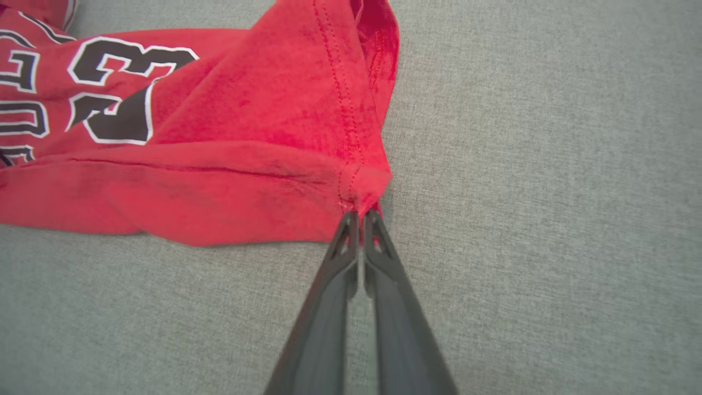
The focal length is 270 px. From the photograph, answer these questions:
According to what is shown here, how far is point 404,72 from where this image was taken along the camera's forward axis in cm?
17.4

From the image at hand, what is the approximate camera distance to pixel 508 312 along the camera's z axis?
0.409ft

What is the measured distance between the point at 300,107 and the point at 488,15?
0.517 feet

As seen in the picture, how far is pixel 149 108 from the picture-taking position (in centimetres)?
15.3

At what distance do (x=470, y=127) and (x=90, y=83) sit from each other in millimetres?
241

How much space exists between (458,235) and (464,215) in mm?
11

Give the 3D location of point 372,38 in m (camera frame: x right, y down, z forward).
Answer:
(0.014, -0.105, 0.178)

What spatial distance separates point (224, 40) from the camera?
0.188 metres

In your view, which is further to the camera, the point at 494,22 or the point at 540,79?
the point at 494,22

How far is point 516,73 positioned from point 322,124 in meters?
0.128

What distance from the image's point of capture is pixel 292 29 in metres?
0.135

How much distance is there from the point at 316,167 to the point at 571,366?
0.483 ft

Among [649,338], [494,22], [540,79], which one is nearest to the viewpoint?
[649,338]

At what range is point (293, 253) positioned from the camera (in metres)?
0.143

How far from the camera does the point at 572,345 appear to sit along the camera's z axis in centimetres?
11.8

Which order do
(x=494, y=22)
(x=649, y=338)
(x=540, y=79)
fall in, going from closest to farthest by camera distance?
1. (x=649, y=338)
2. (x=540, y=79)
3. (x=494, y=22)

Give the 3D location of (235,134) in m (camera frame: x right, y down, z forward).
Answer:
(-0.062, -0.034, 0.143)

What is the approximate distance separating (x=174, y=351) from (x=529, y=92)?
0.250 m

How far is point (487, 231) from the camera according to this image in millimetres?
136

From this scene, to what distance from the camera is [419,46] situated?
181mm

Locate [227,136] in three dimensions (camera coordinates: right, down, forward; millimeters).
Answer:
(-66, -32, 144)

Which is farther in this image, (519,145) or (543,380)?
(519,145)

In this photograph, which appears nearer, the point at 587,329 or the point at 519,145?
the point at 587,329
